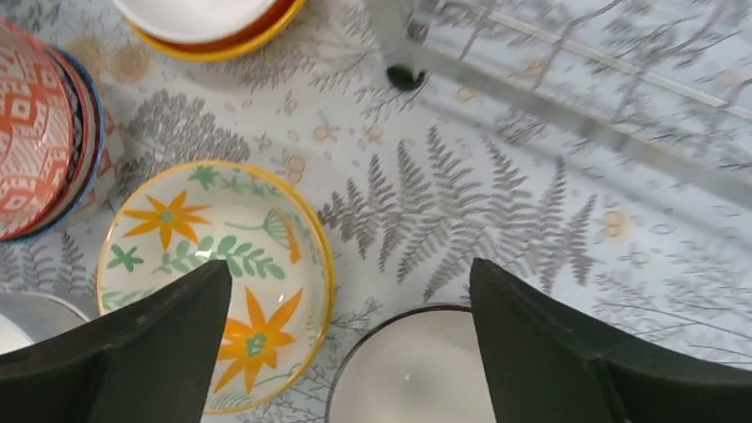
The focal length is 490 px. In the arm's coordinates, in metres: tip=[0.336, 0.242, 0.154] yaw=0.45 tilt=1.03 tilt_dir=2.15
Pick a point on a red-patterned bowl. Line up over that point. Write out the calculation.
Red-patterned bowl: pixel (13, 127)
Where the gripper would land: (402, 275)
Gap right in the picture ≈ -0.227 m
Gap up in the picture ≈ 0.087 m
Picture right, in the arm's axes = (cos(yaw), sin(yaw)) = (cos(0.45), sin(0.45)) = (0.900, 0.435)
Picture up, in the arm's axes = (-sin(yaw), cos(yaw)) = (-0.435, 0.900)
Move = gap right × picture right + gap up × picture up = -0.227 × (0.900, 0.435) + 0.087 × (-0.435, 0.900) = (-0.242, -0.020) m
New position = tip + move = (0.336, 0.242) + (-0.242, -0.020) = (0.094, 0.222) m
Length of the move = √((-0.242)² + (-0.020)²) = 0.243 m
Lined up to begin with (within 0.02 m)? 0.243 ≥ 0.02, so no
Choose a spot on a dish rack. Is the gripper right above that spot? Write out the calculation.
Dish rack: pixel (595, 16)
Where the gripper would land: (402, 275)
Gap right in the picture ≈ 0.112 m
Gap up in the picture ≈ 0.144 m
Picture right, in the arm's axes = (cos(yaw), sin(yaw)) = (cos(0.45), sin(0.45)) = (0.900, 0.435)
Picture up, in the arm's axes = (-sin(yaw), cos(yaw)) = (-0.435, 0.900)
Move = gap right × picture right + gap up × picture up = 0.112 × (0.900, 0.435) + 0.144 × (-0.435, 0.900) = (0.038, 0.178) m
New position = tip + move = (0.336, 0.242) + (0.038, 0.178) = (0.374, 0.420) m
Length of the move = √(0.038² + 0.178²) = 0.182 m
Lined up (within 0.02 m)? 0.182 ≥ 0.02, so no
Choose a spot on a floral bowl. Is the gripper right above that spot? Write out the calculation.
Floral bowl: pixel (198, 212)
Where the gripper would land: (402, 275)
Gap right in the picture ≈ -0.109 m
Gap up in the picture ≈ 0.035 m
Picture right, in the arm's axes = (cos(yaw), sin(yaw)) = (cos(0.45), sin(0.45)) = (0.900, 0.435)
Picture up, in the arm's axes = (-sin(yaw), cos(yaw)) = (-0.435, 0.900)
Move = gap right × picture right + gap up × picture up = -0.109 × (0.900, 0.435) + 0.035 × (-0.435, 0.900) = (-0.113, -0.016) m
New position = tip + move = (0.336, 0.242) + (-0.113, -0.016) = (0.223, 0.226) m
Length of the move = √((-0.113)² + (-0.016)²) = 0.114 m
Lined up (within 0.02 m)? 0.114 ≥ 0.02, so no
